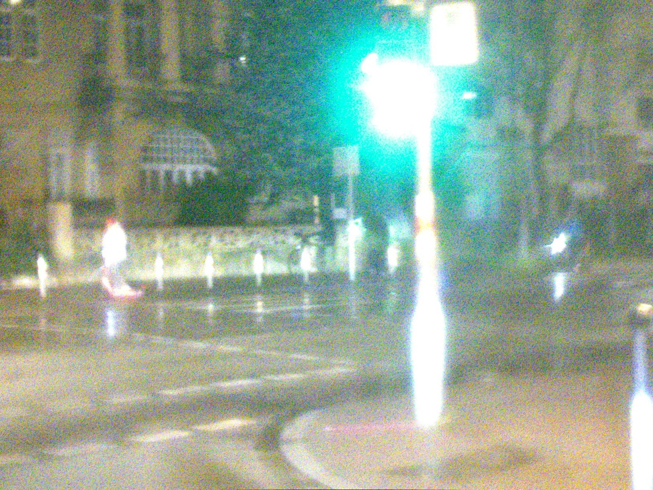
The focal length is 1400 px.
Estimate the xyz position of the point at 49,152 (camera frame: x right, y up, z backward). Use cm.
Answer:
(-800, 265, -4043)

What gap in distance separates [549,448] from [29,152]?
32.8 metres

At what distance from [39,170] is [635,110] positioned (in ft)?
99.6

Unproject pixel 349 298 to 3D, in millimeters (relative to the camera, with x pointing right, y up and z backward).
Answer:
(174, -393, -10357)

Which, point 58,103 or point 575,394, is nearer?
point 575,394

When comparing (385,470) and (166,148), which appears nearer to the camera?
(385,470)

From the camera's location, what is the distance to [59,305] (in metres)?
30.5

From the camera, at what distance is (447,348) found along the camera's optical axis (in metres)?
10.4

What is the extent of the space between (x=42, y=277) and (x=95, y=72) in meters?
9.89

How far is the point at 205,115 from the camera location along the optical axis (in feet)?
138

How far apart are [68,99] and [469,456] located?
109ft

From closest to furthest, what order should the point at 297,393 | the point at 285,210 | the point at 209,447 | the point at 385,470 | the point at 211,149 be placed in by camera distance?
the point at 385,470 < the point at 209,447 < the point at 297,393 < the point at 211,149 < the point at 285,210

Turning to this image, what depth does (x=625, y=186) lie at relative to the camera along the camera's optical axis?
61.5m

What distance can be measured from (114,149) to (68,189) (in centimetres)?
205

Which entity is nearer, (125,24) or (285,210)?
(125,24)

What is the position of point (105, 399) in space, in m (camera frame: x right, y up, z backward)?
(-1.99, -1.38, -12.60)

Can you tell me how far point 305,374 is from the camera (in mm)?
14445

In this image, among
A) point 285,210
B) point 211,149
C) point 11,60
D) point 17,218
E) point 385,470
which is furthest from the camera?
point 285,210

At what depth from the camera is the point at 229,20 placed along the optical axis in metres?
43.0

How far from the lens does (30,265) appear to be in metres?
33.8

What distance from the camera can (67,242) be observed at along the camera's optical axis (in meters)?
34.0

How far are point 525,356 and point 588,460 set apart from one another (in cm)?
759

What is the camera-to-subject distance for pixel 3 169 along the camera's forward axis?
130ft
